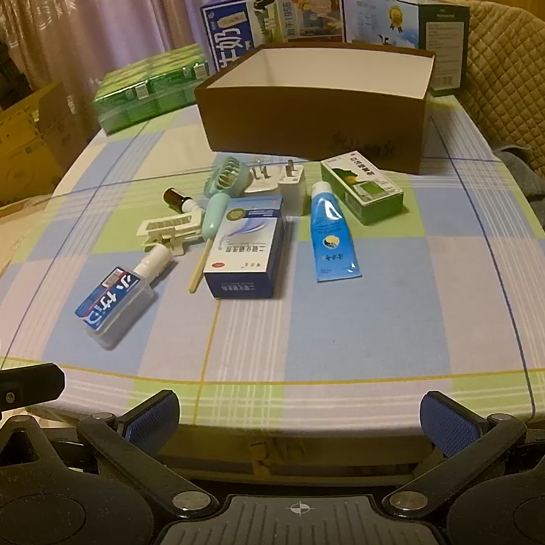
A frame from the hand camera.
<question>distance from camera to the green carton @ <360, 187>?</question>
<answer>42.1 cm</answer>
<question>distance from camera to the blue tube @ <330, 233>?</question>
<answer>40.8 cm</answer>
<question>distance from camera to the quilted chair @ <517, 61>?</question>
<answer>64.5 cm</answer>
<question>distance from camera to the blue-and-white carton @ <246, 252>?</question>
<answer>36.0 cm</answer>
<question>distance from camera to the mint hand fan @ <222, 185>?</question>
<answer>43.7 cm</answer>
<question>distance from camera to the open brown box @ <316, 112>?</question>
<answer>44.9 cm</answer>
